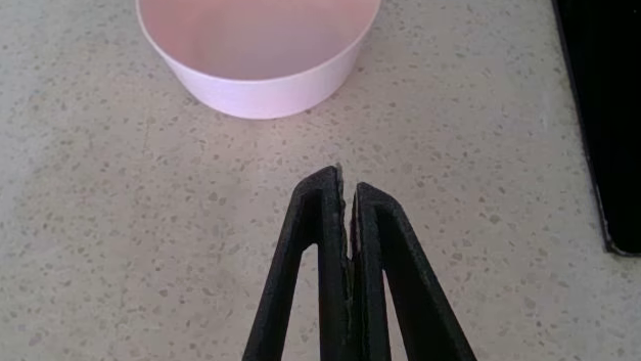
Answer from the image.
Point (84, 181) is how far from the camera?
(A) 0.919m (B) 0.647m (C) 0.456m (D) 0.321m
(D) 0.321m
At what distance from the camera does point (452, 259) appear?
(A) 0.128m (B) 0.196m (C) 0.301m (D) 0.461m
(C) 0.301m
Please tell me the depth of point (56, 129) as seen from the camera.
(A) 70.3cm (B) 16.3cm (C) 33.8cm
(C) 33.8cm
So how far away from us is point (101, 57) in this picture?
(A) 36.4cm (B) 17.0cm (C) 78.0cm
(A) 36.4cm
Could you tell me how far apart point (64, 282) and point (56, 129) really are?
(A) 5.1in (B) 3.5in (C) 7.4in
(B) 3.5in
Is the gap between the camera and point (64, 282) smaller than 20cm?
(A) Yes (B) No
(B) No
